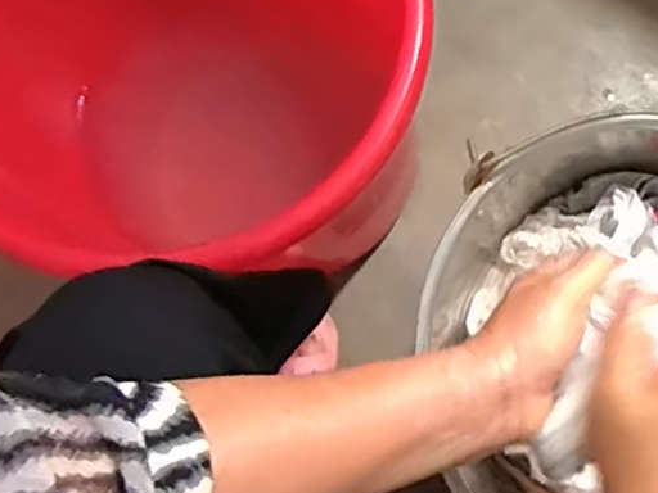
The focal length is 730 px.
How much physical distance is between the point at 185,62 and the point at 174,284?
0.403 metres

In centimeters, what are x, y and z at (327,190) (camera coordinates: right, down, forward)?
(0.2, -3.8, 47.6)

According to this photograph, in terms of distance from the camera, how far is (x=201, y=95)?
81.1 cm

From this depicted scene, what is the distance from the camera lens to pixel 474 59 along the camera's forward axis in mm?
847

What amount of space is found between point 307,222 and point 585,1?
1.842ft

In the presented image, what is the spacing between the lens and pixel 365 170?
0.476 meters

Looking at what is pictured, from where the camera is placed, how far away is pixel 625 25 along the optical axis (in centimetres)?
81.0

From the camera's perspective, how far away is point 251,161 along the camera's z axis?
0.874 m

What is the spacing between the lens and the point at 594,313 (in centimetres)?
36.8

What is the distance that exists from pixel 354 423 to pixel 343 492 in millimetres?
35

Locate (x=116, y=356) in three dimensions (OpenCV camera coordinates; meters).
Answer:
(-0.106, 0.054, 0.432)

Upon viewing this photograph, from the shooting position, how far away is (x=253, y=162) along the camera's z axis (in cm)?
87.5

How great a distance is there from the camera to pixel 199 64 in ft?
2.580

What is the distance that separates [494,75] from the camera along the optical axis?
2.753 feet

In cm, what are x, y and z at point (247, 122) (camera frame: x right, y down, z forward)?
(-8.5, -14.4, 84.7)
